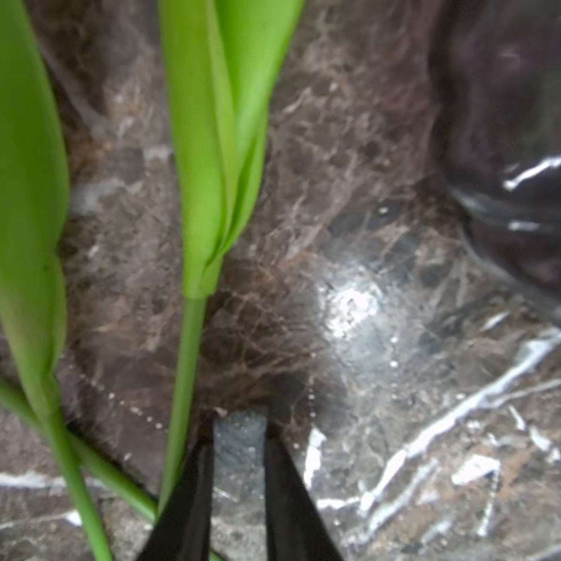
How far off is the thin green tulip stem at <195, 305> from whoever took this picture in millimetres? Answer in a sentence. By my estimate, the thin green tulip stem at <195, 305> is 75 millimeters from the camera.
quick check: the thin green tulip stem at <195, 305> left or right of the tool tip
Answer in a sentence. The thin green tulip stem at <195, 305> lies to the gripper's left.
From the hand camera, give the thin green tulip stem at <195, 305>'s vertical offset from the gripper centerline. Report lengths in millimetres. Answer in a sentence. Aligning the fingers with the thin green tulip stem at <195, 305>, as seen in the wrist camera, takes a vertical move of 49 millimeters up.
